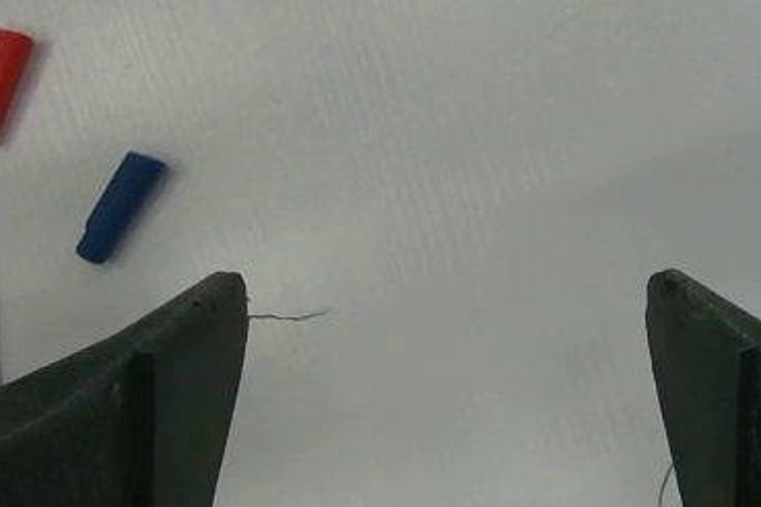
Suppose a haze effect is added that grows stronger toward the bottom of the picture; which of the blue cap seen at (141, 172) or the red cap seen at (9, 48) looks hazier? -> the blue cap
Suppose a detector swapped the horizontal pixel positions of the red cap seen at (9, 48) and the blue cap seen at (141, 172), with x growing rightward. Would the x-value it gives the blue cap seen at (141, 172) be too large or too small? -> too small
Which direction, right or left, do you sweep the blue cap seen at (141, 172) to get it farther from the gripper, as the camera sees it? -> left
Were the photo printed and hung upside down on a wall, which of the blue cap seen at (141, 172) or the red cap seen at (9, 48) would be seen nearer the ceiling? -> the blue cap
